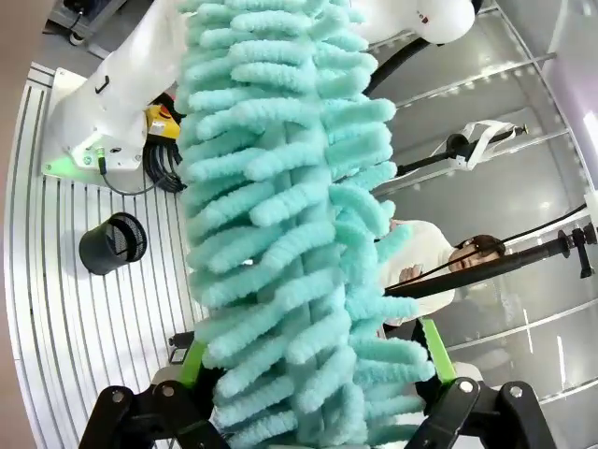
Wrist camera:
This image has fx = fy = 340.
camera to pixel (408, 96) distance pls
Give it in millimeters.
Close to 2350mm.
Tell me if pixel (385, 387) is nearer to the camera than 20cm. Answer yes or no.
Yes
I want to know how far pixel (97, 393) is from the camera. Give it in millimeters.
Pixel (97, 393) sits about 435mm away.
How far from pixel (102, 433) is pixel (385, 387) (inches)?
About 3.5in.
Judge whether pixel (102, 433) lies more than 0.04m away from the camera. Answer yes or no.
Yes
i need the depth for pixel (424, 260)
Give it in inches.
Around 62.3in.
